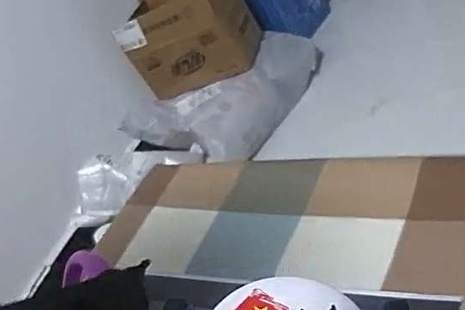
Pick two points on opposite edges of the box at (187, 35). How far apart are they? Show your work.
True size: about 28.9 cm
Endpoints: (134, 64), (246, 4)
Size in the image = sqrt((246 - 134)^2 + (64 - 4)^2) = 127 px
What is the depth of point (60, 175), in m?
1.085
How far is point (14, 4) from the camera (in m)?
0.966
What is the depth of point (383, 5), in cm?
134.8
